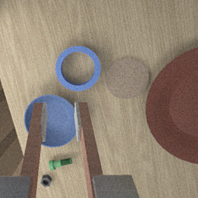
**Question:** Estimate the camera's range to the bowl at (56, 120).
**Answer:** 47.1 centimeters

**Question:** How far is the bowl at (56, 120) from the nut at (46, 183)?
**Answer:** 18.2 centimeters

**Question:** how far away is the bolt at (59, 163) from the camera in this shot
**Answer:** 48.6 centimeters

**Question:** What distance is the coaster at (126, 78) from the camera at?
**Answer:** 45.1 centimeters

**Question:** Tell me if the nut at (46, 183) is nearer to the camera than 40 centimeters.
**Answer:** no

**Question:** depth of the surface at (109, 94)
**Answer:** 46.4 centimeters

